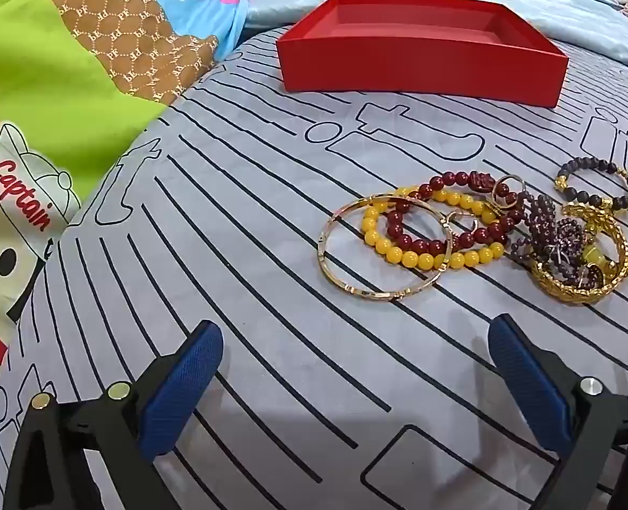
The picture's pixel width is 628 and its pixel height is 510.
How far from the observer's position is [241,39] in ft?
1.433

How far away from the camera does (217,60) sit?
387 mm

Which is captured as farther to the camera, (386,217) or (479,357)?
(386,217)

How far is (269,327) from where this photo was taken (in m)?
0.138

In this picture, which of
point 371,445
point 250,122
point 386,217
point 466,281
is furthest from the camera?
point 250,122

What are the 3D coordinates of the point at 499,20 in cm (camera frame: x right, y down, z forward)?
(23.5, -30.4, 29.5)

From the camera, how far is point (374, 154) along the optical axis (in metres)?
0.192

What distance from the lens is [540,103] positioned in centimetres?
20.3

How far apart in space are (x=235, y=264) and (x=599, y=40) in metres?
0.589

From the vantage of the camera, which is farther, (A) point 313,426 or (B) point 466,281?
(B) point 466,281

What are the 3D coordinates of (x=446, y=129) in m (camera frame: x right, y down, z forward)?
(0.089, -0.085, 0.199)

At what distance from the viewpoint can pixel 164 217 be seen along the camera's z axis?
0.188 meters

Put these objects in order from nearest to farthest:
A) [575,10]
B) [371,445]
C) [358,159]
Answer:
[371,445] → [358,159] → [575,10]

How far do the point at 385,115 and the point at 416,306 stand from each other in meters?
0.152

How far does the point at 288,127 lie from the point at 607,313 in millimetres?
231

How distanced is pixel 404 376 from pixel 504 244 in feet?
0.262

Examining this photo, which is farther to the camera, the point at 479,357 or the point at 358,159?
the point at 358,159

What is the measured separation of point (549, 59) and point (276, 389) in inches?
11.26

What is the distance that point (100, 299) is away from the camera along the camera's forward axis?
0.158 meters

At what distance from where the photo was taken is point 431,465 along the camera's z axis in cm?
9.3

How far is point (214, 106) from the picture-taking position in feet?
0.875

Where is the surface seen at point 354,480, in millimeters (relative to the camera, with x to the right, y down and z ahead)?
(12, 80, 96)

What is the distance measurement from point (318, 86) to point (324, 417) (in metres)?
0.241
